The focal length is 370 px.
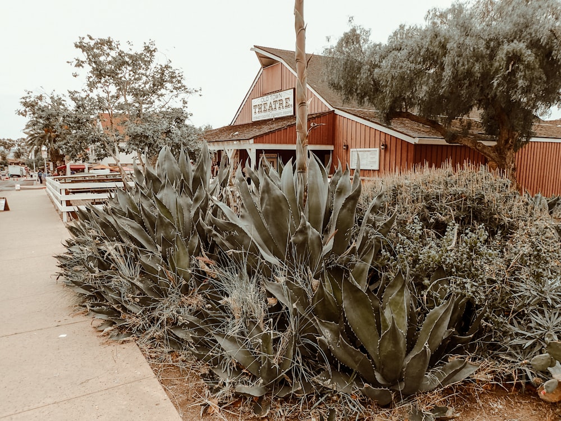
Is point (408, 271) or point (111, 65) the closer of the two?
point (408, 271)

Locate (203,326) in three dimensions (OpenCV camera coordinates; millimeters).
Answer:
(-515, 783, 2457)

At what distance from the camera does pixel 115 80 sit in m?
20.7

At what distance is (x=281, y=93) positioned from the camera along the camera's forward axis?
2005 centimetres

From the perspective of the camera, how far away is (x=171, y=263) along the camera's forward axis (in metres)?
3.04

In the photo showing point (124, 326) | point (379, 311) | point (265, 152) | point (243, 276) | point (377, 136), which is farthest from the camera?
point (265, 152)

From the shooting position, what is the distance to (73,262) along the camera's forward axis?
4430 mm

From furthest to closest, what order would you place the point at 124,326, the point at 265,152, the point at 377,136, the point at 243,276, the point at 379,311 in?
the point at 265,152 > the point at 377,136 > the point at 124,326 > the point at 243,276 > the point at 379,311

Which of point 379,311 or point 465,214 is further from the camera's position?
point 465,214

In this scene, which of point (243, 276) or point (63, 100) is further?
point (63, 100)

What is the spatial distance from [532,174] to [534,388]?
20777 millimetres

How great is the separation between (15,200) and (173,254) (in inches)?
765

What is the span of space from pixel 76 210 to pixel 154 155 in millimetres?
14232

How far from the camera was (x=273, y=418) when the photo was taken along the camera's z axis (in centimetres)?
204

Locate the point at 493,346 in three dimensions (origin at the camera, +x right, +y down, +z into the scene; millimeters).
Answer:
(1359, 868, 2330)

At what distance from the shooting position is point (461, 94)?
44.7 feet

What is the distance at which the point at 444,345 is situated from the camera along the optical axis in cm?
210

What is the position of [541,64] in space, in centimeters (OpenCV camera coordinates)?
(904, -506, 1263)

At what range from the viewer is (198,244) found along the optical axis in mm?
3139

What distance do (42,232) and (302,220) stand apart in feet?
28.2

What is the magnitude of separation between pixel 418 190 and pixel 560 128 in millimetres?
24422

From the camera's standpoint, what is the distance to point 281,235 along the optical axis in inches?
102

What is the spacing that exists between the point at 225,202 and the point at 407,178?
7.29ft
